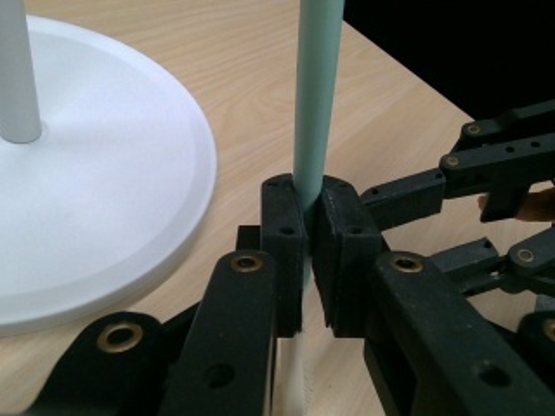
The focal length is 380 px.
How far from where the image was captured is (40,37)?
9.48 inches

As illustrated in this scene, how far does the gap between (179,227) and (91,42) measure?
0.509ft

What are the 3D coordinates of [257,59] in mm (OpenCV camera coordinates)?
(-18, -133, 336)

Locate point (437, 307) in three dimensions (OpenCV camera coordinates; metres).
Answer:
(0.027, 0.017, 0.062)

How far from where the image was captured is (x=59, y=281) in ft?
0.527

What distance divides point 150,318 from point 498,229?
0.327 meters

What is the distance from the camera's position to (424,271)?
7.2 cm

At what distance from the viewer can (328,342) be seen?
20.1cm

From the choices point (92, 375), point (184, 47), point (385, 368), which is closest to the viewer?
point (92, 375)

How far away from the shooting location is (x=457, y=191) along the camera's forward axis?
17.5cm

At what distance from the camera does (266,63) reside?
0.339m

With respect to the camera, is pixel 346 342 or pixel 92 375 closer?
pixel 92 375

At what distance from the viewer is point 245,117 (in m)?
0.285

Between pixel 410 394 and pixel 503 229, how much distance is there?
0.991 feet

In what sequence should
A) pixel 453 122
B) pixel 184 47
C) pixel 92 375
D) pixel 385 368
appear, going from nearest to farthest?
pixel 92 375 < pixel 385 368 < pixel 184 47 < pixel 453 122

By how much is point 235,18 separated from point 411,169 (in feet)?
0.730

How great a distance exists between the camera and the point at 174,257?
190 millimetres

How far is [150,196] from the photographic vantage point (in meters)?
0.202

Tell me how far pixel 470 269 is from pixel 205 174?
149mm

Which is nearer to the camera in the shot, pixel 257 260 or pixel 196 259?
pixel 257 260

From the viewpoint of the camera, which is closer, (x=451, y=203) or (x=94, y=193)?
(x=94, y=193)

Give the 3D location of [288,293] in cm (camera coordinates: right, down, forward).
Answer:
(0.3, 1.9, 8.5)

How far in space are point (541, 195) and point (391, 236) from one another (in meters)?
0.093
